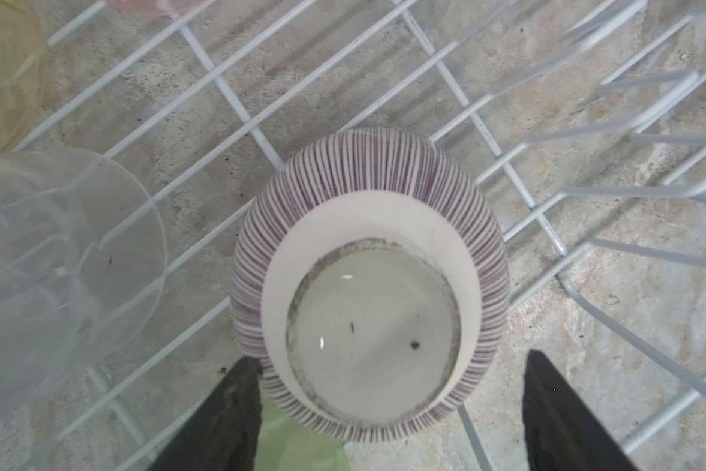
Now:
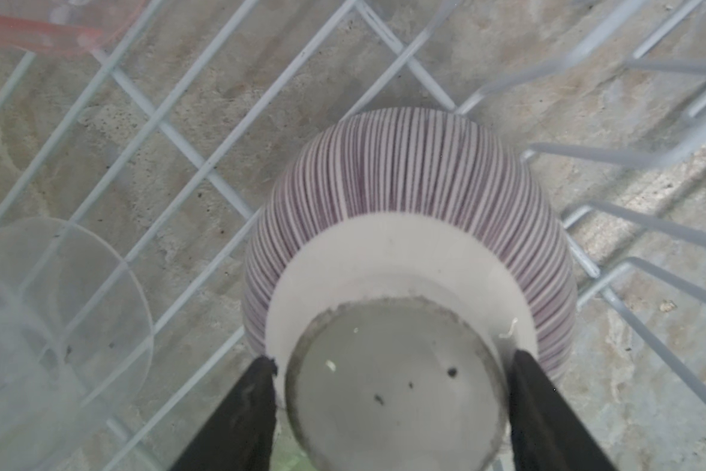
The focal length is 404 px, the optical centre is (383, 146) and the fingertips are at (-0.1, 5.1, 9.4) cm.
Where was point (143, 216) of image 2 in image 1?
[164, 171]
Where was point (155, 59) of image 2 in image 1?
[210, 31]
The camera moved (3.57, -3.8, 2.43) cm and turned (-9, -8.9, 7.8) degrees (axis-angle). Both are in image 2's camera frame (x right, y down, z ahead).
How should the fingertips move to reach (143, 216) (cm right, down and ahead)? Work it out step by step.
Match in image 1: (164, 171)
Lens distortion: small
Corrected for the turn = (164, 171) rotated by (9, 8.9, -7.8) degrees = (241, 131)
Disparity in x = 241 - 143 = 98 px
Pixels from centre = 241 - 383 = -142 px
Depth = (focal length · move right - pixels from centre · move ahead) / disparity = (404 · 3.57 - (-142) · 2.43) / 98 = (1442.28 - (-345.06)) / 98 = 1787.34 / 98 = 18.2 cm
Right of the camera ≈ -10.8 cm
Down from the camera ≈ 2.9 cm
From the fingertips = (right, down, depth) - fingertips = (-10.8, 2.9, 18.2) - (-0.1, 5.1, 9.4) = (-10.7, -2.2, 8.8) cm
Would closing now pinch that exact spot? no
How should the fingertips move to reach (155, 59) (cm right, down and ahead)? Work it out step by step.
Match in image 1: (210, 31)
Lens distortion: small
Corrected for the turn = (210, 31) rotated by (9, 8.9, -7.8) degrees = (255, -12)
Disparity in x = 255 - 155 = 100 px
Pixels from centre = 255 - 383 = -128 px
Depth = (focal length · move right - pixels from centre · move ahead) / disparity = (404 · 3.57 - (-128) · 2.43) / 100 = (1442.28 - (-311.04)) / 100 = 1753.32 / 100 = 17.5 cm
Right of the camera ≈ -9.9 cm
Down from the camera ≈ -3.6 cm
From the fingertips = (right, down, depth) - fingertips = (-9.9, -3.6, 17.5) - (-0.1, 5.1, 9.4) = (-9.8, -8.7, 8.1) cm
Would closing now pinch that exact spot? no
